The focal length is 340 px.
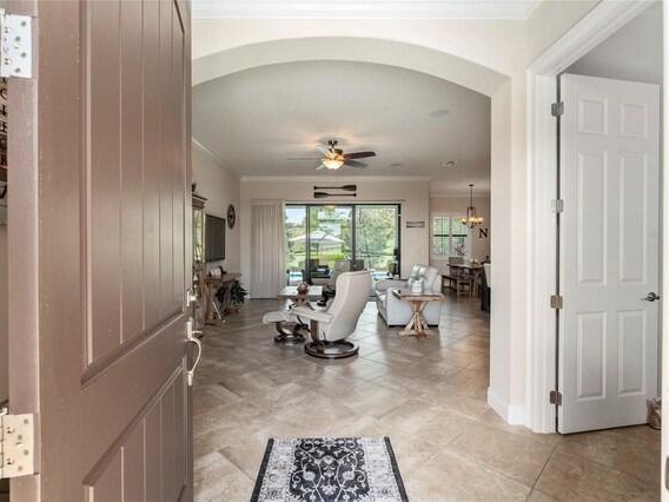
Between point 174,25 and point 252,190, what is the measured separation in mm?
6973

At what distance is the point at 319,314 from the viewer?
12.3 feet

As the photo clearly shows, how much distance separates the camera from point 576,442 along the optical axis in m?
2.19

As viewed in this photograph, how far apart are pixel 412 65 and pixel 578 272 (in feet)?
6.11

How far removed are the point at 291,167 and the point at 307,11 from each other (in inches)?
189

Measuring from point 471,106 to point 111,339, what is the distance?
14.1 feet

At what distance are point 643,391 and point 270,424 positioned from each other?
262cm

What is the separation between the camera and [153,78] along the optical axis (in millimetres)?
1016

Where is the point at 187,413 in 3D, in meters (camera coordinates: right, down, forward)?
(-0.61, 0.67, 1.40)

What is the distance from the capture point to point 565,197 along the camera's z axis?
2230mm

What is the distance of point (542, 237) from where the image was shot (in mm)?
2272

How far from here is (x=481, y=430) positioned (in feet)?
7.63

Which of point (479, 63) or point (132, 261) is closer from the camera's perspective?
point (132, 261)

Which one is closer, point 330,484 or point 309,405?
point 330,484

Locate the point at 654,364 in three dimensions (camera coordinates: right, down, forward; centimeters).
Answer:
(223, 79, 237)

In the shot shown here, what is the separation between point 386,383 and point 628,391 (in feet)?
5.75

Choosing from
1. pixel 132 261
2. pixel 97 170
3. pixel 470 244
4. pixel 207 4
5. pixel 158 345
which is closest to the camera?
pixel 97 170

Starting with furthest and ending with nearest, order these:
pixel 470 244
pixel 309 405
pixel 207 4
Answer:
pixel 470 244 > pixel 309 405 > pixel 207 4

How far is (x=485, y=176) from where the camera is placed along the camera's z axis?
25.2 feet

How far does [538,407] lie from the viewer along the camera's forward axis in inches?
90.8

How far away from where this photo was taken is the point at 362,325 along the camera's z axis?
17.7 feet

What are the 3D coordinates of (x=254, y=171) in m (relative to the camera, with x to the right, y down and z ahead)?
(-1.73, -1.73, 7.38)

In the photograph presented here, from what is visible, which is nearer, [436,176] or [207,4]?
[207,4]
